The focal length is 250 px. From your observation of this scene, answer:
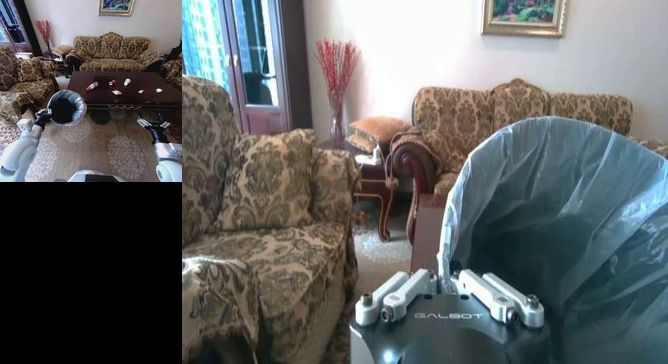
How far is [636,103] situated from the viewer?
2643 millimetres

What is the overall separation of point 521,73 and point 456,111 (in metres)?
0.84

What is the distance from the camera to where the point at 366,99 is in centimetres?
275.1

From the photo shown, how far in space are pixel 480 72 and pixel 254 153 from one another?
216.3cm

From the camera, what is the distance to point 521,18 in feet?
8.31

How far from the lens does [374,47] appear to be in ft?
8.67

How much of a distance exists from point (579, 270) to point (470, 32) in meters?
2.68

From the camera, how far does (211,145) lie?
1234 mm

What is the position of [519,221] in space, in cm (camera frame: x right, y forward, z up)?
(9.2, 24.6, -2.8)

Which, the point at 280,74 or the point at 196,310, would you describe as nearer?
the point at 196,310

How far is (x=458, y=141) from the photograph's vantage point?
2.42 m

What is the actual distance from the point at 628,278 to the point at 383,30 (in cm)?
278.9

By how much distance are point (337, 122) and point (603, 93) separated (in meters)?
2.86

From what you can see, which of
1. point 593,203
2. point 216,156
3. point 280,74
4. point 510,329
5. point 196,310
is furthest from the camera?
point 280,74

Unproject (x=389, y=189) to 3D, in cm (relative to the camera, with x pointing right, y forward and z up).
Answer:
(-31.5, 201.5, -3.1)

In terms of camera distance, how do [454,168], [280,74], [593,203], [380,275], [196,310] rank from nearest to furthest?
[593,203], [196,310], [380,275], [454,168], [280,74]

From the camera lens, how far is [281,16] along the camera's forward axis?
2206mm

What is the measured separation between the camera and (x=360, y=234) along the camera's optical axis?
2.22 meters

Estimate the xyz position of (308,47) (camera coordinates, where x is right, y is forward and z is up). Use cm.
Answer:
(-128.2, 266.5, 111.1)

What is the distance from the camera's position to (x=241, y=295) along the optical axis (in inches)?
24.52

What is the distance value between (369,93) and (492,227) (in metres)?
2.71

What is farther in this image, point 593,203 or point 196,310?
point 196,310

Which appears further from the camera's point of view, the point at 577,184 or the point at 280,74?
the point at 280,74
